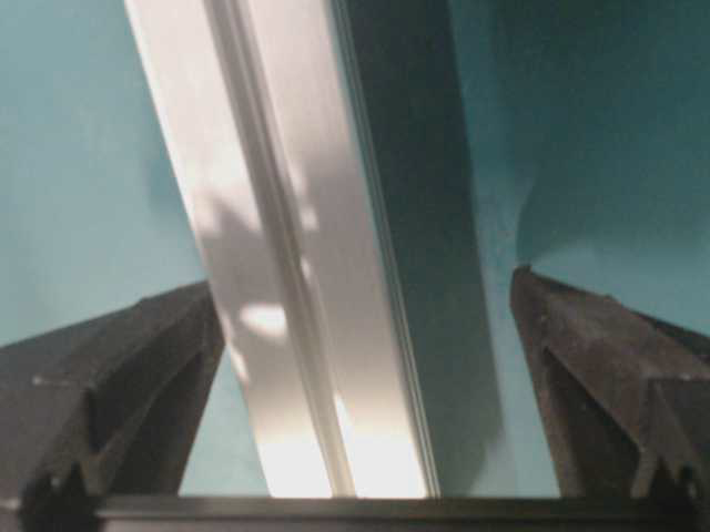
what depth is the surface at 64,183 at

0.173 m

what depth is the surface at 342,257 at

0.120 m

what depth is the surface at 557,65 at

0.155 m

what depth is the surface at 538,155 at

0.162 m

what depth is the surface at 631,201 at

0.165 m

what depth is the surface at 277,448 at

0.123 m

